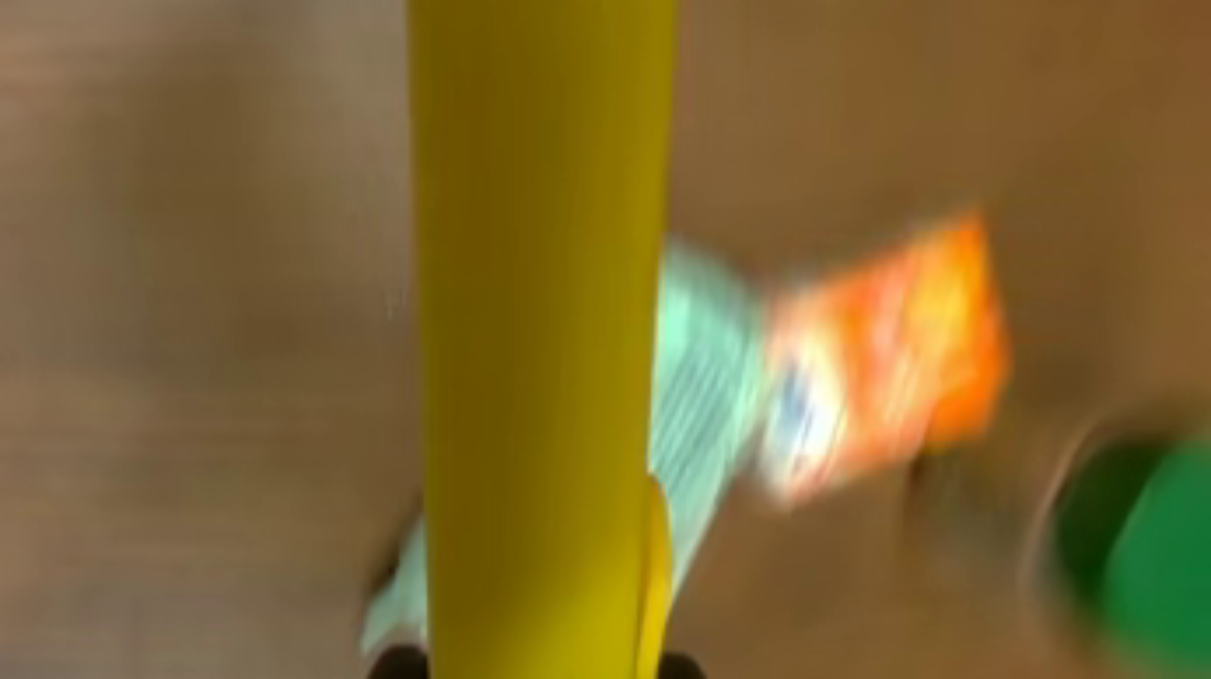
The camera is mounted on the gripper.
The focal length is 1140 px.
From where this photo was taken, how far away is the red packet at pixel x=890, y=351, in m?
0.313
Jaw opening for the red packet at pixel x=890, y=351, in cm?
5.5
